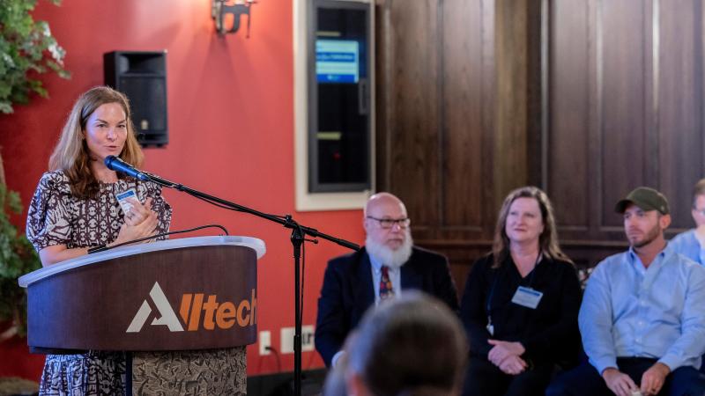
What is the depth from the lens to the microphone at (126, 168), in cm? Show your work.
Edge pixels: (104, 160), (150, 178)
True size parallel to the image plane ≈ 13.2 cm
Apparent size = √((150 − 104)² + (178 − 160)²) = 49 px
Focal length ≈ 1730 px
Distance = focal length × true size / apparent size = 1730 × 13.2 / 49 = 466.0 cm
